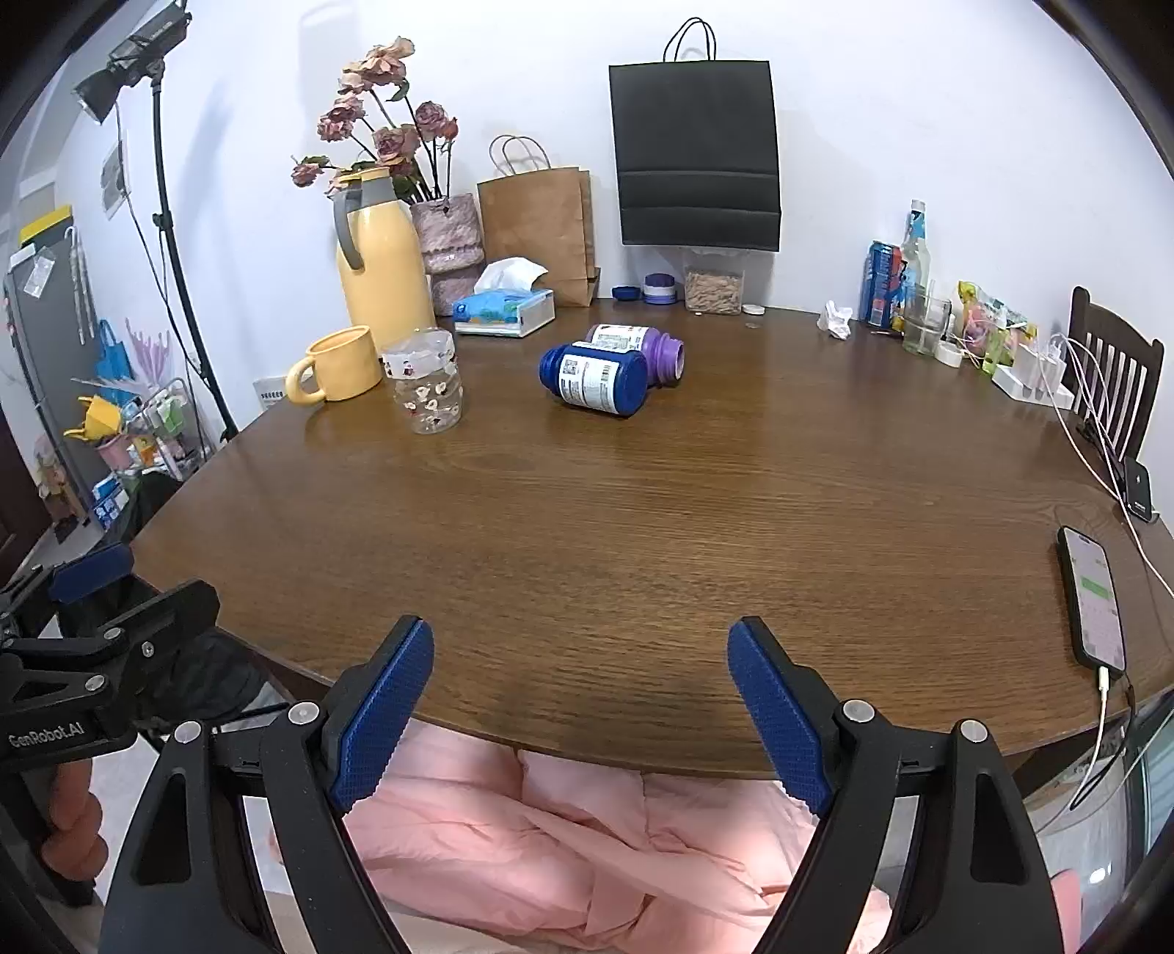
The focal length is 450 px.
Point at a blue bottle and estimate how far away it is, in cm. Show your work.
Pixel: (585, 376)
Edges: (539, 369), (647, 386)
Apparent span = √((647 - 539)² + (386 - 369)²) = 109 px
True span ≈ 10.6 cm
Depth = focal length × true span / apparent span = 450 × 10.6 / 109 = 43.8 cm
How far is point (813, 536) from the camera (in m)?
0.286
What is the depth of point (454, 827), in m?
0.204
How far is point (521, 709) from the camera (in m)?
0.210
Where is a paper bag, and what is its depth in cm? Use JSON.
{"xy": [536, 216], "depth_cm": 68.5}
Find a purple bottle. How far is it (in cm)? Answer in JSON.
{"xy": [662, 349], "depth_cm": 43.6}
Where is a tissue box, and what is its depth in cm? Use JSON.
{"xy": [499, 312], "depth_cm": 62.4}
